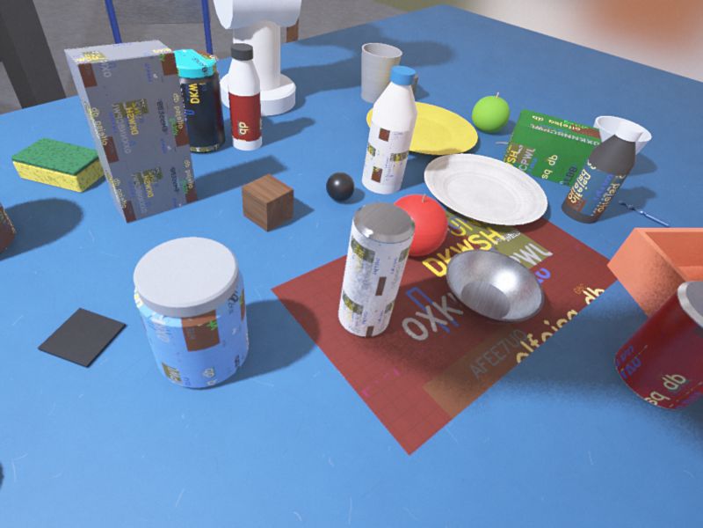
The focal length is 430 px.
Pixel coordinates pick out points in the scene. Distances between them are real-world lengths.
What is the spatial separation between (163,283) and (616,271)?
534 millimetres

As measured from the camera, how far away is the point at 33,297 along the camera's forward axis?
418 mm

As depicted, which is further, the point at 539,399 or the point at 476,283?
the point at 476,283

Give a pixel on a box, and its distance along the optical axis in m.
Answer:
(136, 124), 0.448 m

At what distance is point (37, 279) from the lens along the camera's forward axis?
0.434 meters

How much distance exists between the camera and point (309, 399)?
37.6 cm

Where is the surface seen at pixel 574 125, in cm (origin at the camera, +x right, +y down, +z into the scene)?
(36.1, -22.4, 69.0)

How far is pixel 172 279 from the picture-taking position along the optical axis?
0.311 m

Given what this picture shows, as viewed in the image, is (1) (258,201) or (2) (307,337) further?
(1) (258,201)

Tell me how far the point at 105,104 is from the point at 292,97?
398 millimetres

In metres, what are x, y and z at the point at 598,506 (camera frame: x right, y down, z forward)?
(0.198, 0.193, 0.340)

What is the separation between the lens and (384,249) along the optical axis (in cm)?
34.5

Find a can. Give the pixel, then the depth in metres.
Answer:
(374,267), 0.359 metres

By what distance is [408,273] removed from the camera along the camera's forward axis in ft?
1.661

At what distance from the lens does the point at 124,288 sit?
440mm

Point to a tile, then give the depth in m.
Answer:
(82, 337), 0.389 m

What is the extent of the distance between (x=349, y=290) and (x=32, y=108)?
0.636 m

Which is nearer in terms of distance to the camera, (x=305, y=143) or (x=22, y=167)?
(x=22, y=167)

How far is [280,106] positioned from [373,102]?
0.199 m

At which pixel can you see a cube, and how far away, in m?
[267, 201], 0.500 m

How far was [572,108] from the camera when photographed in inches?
37.59
